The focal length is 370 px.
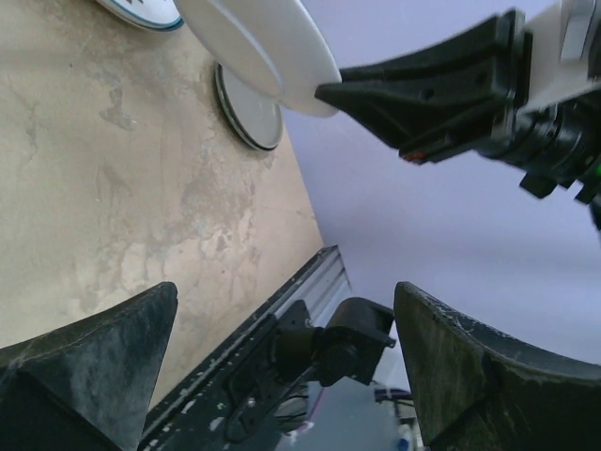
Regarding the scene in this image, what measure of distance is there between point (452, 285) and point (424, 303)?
589 millimetres

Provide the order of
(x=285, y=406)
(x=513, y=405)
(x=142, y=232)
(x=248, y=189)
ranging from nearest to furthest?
1. (x=513, y=405)
2. (x=142, y=232)
3. (x=285, y=406)
4. (x=248, y=189)

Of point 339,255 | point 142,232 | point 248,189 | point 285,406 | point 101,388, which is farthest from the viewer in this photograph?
point 339,255

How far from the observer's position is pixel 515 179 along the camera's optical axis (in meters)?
0.568

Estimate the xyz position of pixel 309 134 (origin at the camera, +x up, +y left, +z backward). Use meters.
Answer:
(0.173, -0.008, -0.676)

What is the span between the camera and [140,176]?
1.127ft

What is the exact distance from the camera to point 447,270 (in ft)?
2.134

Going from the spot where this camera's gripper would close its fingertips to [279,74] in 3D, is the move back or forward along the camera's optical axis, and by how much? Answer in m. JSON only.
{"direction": "forward", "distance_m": 0.118}

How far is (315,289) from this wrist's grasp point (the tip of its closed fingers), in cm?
46.3

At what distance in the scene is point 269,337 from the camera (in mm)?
450

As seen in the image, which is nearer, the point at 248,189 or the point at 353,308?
the point at 353,308

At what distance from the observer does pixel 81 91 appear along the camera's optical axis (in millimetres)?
307

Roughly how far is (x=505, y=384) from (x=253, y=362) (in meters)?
0.377

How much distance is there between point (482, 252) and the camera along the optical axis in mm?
618

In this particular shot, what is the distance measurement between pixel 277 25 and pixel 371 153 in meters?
0.442

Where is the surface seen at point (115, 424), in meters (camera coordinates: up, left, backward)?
(-0.053, 0.052, -0.098)

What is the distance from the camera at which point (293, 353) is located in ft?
1.378

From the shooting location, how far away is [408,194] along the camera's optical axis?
2.107 ft

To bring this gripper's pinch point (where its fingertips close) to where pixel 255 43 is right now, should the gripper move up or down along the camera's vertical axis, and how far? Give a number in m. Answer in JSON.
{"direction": "up", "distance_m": 0.150}

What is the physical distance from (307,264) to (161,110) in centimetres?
33.3

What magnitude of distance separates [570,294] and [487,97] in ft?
1.713

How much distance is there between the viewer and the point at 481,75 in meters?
0.211

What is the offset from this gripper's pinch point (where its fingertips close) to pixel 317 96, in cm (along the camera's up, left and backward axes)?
(12.2, -1.8, -12.1)

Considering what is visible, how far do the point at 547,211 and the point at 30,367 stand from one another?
65.5 centimetres

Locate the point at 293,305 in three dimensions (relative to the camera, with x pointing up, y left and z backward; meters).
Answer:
(-0.111, 0.017, -0.526)

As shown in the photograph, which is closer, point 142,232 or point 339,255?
point 142,232

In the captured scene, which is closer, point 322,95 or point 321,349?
point 322,95
